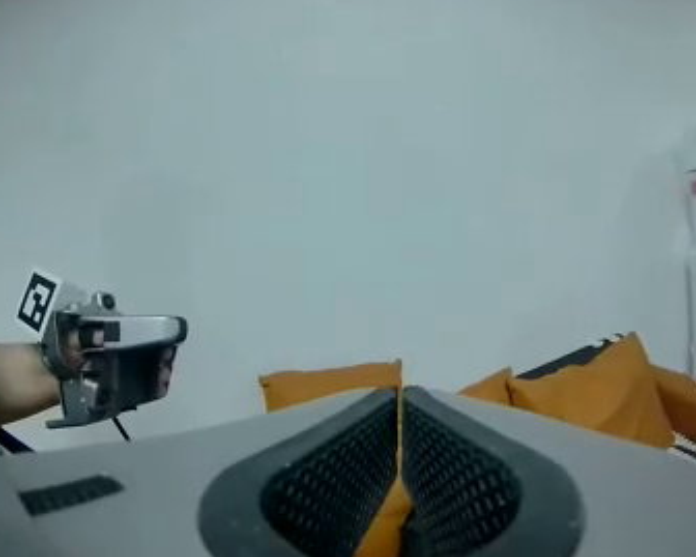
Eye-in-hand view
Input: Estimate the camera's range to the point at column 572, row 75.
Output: Estimated at 76.1 centimetres.
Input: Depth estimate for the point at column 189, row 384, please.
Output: Maybe 81.2 centimetres.
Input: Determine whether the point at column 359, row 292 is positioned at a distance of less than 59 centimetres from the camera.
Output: No
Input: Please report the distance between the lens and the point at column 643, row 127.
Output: About 77.2 centimetres.
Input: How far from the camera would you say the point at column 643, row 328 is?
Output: I'd estimate 82.7 centimetres.
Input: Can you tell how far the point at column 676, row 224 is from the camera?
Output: The camera is 79.9 centimetres from the point at column 676, row 224.
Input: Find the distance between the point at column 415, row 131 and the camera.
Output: It's about 78.0 centimetres away.
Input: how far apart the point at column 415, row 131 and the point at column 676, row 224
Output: About 110.2 centimetres, straight-line.
